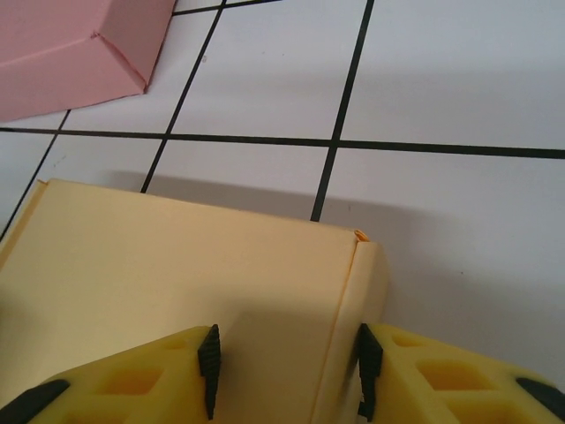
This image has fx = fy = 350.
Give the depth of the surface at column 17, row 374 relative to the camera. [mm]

Depth: 120 mm.

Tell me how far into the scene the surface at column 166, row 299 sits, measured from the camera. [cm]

I'd estimate 10.7 cm.

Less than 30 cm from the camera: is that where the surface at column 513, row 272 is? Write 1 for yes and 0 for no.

1

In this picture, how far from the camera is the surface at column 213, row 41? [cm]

It's 21.7 cm away.

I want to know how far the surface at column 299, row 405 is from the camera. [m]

I'd say 0.082 m.

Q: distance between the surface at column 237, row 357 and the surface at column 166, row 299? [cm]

I'd say 3.0 cm.

